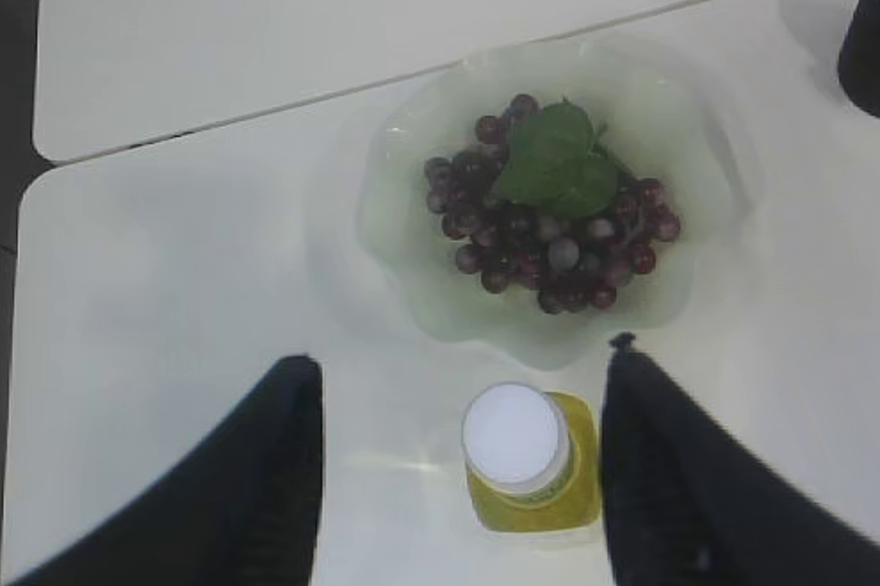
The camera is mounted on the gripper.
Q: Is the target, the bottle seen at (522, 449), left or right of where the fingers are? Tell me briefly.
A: Right.
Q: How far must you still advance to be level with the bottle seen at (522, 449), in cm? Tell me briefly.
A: 17.3 centimetres in the pointing direction.
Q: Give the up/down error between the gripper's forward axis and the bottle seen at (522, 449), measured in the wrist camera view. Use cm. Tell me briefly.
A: Go 13.8 centimetres down.
